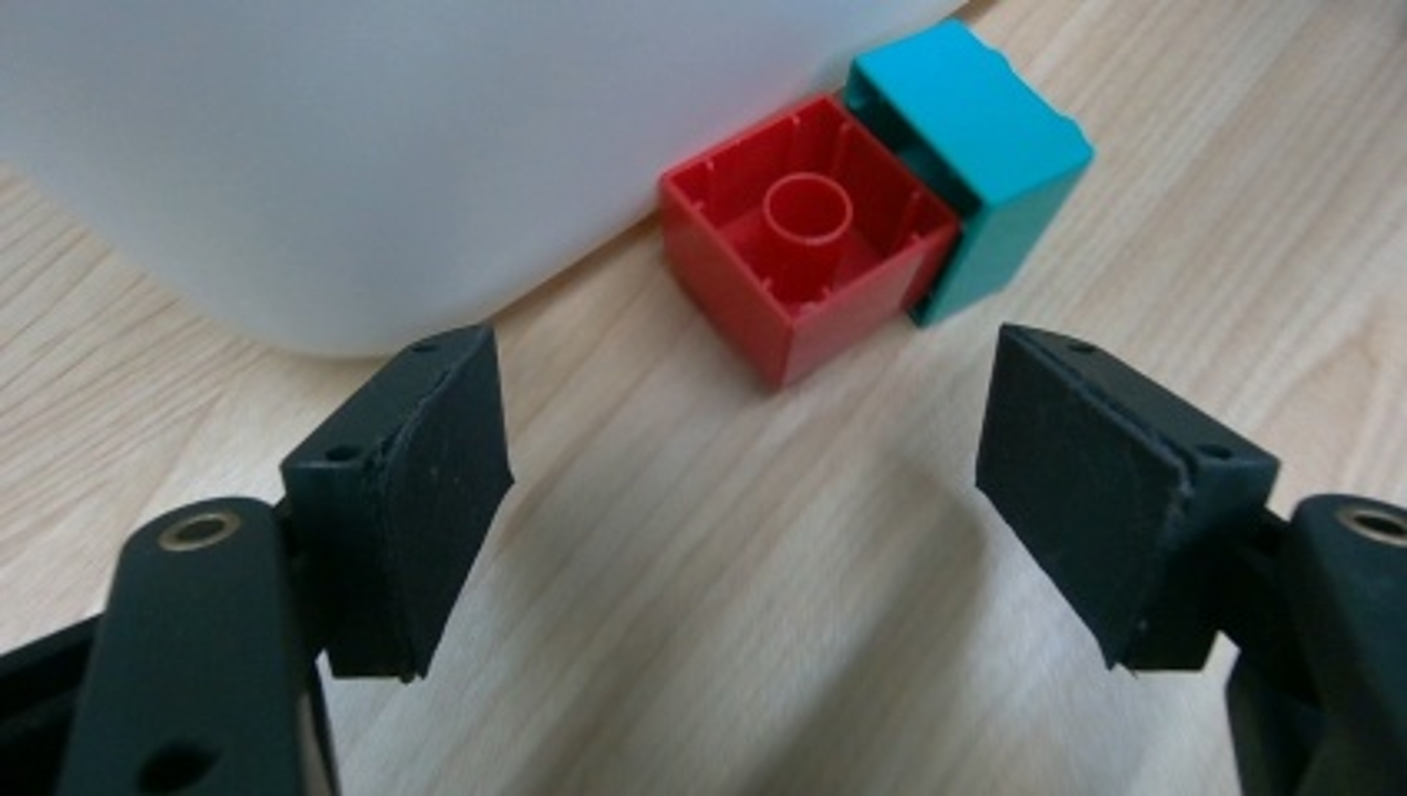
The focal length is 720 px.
(1) What gripper opening do I need for the red square plastic building block at column 808, row 230 in cm? Format: JSON
Solution: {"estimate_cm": 3.8}
